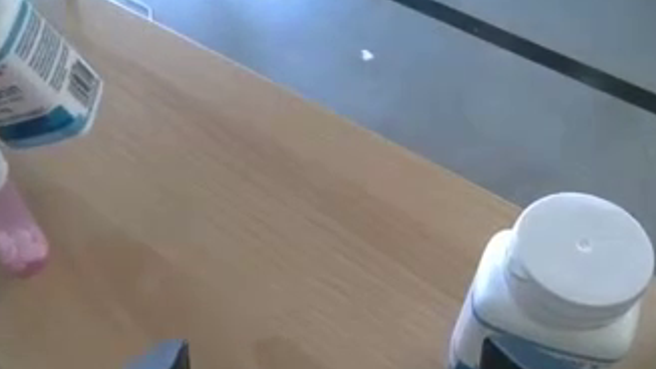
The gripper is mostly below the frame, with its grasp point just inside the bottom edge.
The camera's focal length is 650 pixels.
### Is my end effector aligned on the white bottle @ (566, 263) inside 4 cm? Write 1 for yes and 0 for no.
0

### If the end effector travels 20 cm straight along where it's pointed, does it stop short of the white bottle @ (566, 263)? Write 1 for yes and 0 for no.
0

